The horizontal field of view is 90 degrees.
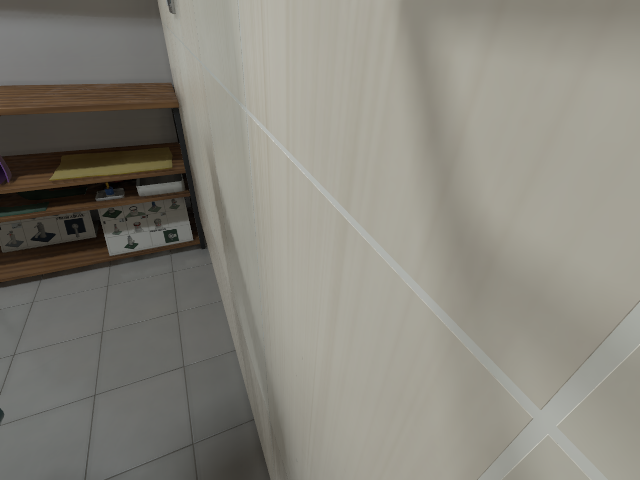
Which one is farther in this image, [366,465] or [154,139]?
[154,139]

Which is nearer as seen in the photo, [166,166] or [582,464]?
[582,464]

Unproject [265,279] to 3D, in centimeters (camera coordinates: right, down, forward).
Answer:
(-6.6, 4.8, 38.8)

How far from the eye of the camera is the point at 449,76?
0.278ft

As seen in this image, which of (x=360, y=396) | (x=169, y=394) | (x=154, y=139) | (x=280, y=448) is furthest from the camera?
(x=154, y=139)

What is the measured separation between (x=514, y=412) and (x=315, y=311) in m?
0.155

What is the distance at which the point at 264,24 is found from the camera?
8.23 inches

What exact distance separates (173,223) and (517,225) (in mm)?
1927

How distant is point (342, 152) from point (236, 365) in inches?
51.42

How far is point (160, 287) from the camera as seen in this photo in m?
1.609

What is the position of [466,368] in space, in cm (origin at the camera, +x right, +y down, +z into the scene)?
(4.6, 4.1, 10.1)

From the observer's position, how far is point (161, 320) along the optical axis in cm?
144.3

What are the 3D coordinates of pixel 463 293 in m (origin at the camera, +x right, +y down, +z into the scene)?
(0.043, 0.016, 0.095)

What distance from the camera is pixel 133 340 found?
1350mm

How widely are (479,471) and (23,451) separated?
1.457m

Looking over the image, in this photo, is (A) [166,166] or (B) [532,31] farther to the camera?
(A) [166,166]

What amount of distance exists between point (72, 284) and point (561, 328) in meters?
2.005

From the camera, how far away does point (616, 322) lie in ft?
0.200

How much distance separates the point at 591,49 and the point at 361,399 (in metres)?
0.182

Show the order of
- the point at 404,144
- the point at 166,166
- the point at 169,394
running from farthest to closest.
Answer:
the point at 166,166, the point at 169,394, the point at 404,144

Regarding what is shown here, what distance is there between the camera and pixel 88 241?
1782 mm

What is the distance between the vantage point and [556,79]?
0.203ft

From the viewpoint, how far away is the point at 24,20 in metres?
1.383
